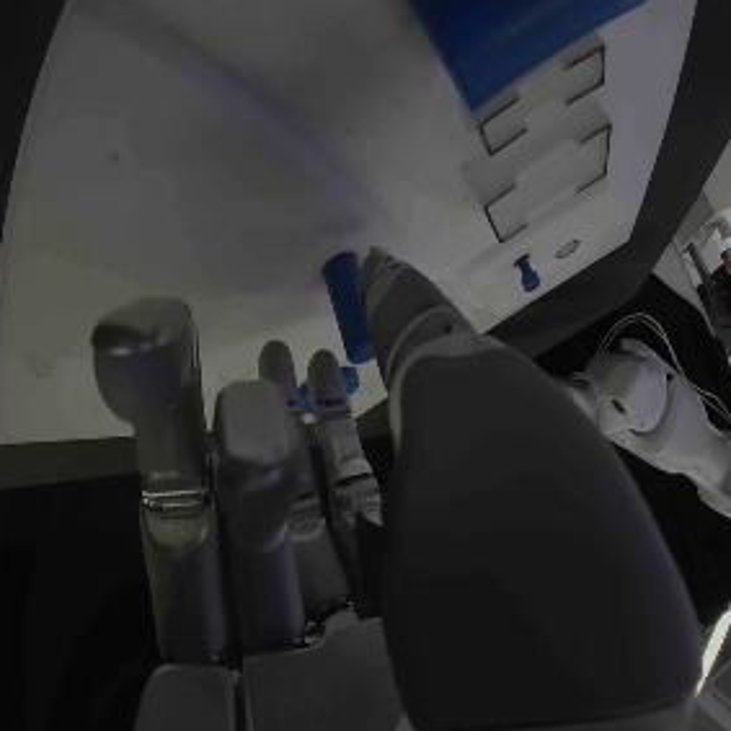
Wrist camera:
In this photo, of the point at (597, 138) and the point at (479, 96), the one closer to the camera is the point at (479, 96).
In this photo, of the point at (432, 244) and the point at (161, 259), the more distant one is the point at (432, 244).
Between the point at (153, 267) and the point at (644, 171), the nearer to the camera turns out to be the point at (153, 267).
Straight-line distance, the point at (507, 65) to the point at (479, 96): 0.01 meters.
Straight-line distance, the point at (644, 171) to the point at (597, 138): 0.13 meters.
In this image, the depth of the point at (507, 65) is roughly 0.07 meters.
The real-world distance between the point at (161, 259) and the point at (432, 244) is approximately 0.13 meters.
